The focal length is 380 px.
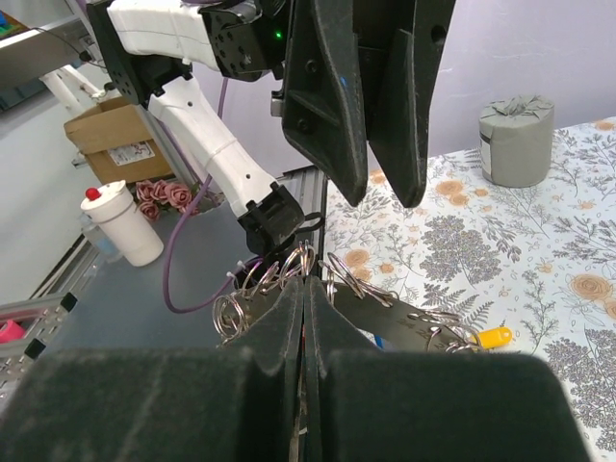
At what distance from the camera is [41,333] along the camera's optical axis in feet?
2.291

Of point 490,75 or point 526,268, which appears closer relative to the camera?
point 526,268

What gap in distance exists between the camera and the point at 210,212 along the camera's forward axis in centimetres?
86.5

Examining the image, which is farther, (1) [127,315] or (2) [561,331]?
(1) [127,315]

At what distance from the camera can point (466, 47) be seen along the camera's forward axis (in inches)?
26.93

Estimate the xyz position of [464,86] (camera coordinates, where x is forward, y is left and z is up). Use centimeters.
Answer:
(72.8, -30.3, 28.9)

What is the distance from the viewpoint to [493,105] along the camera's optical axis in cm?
60.4

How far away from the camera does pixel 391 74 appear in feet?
0.585

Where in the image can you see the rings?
[305, 258]

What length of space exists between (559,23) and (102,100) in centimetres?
119.9

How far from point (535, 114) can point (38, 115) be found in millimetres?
2937

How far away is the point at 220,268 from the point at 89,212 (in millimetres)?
263

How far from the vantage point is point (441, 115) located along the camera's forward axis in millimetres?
768

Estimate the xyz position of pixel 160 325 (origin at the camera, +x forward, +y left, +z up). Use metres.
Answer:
(0.623, 0.245, -0.150)

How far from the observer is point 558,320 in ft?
1.387

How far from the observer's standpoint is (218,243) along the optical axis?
0.759m

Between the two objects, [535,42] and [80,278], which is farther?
[80,278]

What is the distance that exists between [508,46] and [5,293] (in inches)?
103.25
